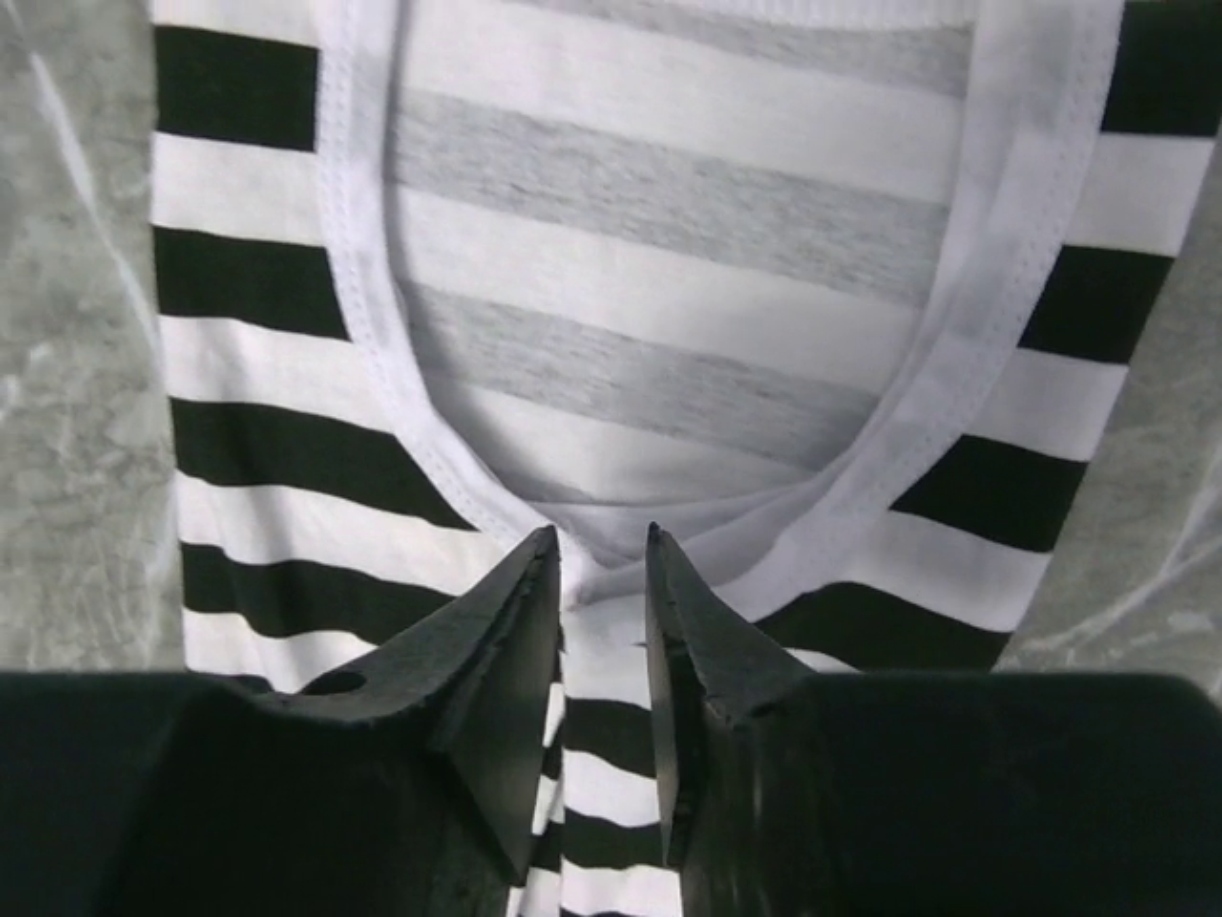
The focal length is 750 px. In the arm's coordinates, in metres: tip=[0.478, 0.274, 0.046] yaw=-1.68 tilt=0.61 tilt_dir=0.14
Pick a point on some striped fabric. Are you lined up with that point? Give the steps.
Striped fabric: pixel (319, 539)
Where the gripper would land if it went straight down: (621, 508)
Error right in the picture ≈ -0.075 m
Error up in the picture ≈ -0.012 m
Picture right, in the arm's axes = (cos(yaw), sin(yaw)) = (cos(-1.68), sin(-1.68)) = (-0.109, -0.994)
Picture up, in the arm's axes = (-sin(yaw), cos(yaw)) = (0.994, -0.109)
Move = error right * picture right + error up * picture up = -0.075 * (-0.109, -0.994) + (-0.012) * (0.994, -0.109) = (-0.004, 0.076) m
New position = tip + move = (0.478, 0.274) + (-0.004, 0.076) = (0.474, 0.350) m
Length of the move = sqrt((-0.004)^2 + 0.076^2) = 0.076 m
Lined up (within 0.02 m)? 0.076 >= 0.02, so no
